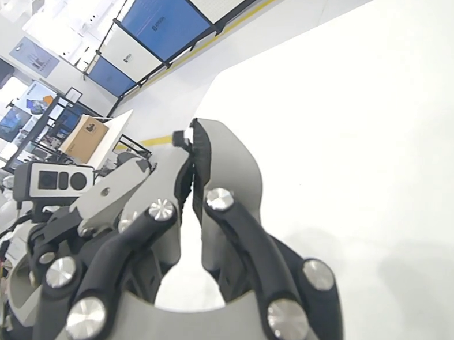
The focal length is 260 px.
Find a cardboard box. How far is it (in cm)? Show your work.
Location: (86, 136)
Endpoints: (72, 157), (97, 120)
Size in pixels = sqrt((97 - 72)^2 + (157 - 120)^2) = 45 px
True size ≈ 29.5 cm
Distance = focal length * true size / size in pixels = 260 * 29.5 / 45 = 170.4 cm
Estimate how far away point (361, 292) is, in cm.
20.7
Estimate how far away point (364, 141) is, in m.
0.27
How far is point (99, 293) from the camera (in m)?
0.06
